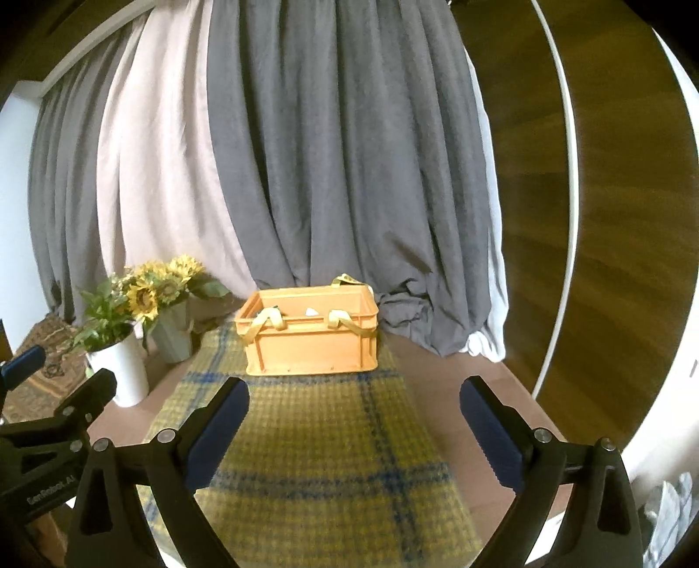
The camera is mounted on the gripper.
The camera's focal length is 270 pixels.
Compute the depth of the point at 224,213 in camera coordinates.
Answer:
About 0.686 m
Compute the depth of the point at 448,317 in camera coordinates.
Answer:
About 0.615 m
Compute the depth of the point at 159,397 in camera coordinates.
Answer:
About 0.458 m
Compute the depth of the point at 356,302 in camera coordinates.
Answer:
About 0.688 m
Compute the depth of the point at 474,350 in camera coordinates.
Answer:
About 0.607 m
